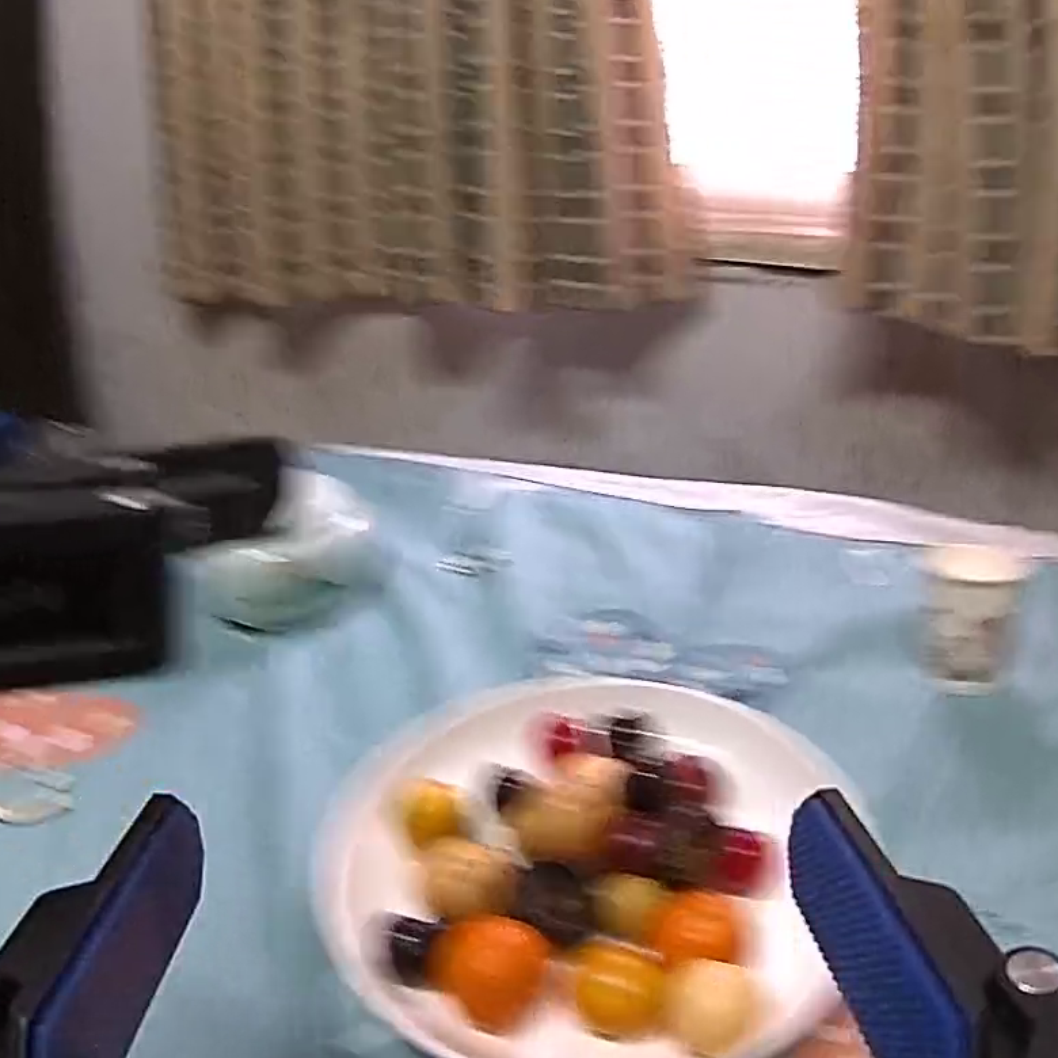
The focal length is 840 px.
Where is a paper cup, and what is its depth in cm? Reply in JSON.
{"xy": [974, 583], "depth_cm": 44.4}
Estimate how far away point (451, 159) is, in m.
1.024
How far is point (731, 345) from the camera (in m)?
1.114
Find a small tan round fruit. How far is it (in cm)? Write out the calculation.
Pixel: (469, 878)
Edges: (421, 880), (516, 880)
Apparent size = 516 − 421 = 95 px
Physical size ≈ 4.3 cm
Distance from the camera = focal length × physical size / apparent size = 840 × 4.3 / 95 = 38.0 cm
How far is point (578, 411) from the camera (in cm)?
125.5
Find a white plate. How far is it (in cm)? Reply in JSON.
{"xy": [364, 859], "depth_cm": 39.0}
